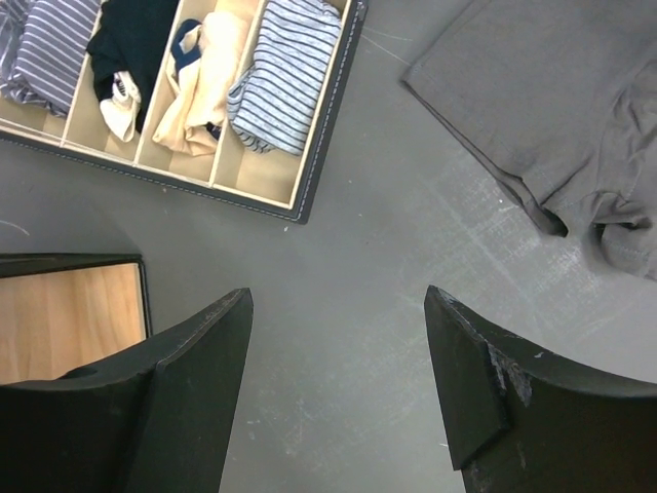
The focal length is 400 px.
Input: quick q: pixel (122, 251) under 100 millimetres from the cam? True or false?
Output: false
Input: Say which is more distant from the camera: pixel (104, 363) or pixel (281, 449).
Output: pixel (281, 449)
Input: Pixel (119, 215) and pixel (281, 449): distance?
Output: 234 millimetres
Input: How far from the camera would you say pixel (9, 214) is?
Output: 340 millimetres
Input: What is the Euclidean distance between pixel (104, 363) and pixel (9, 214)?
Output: 352 millimetres
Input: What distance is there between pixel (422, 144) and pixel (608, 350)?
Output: 211 millimetres
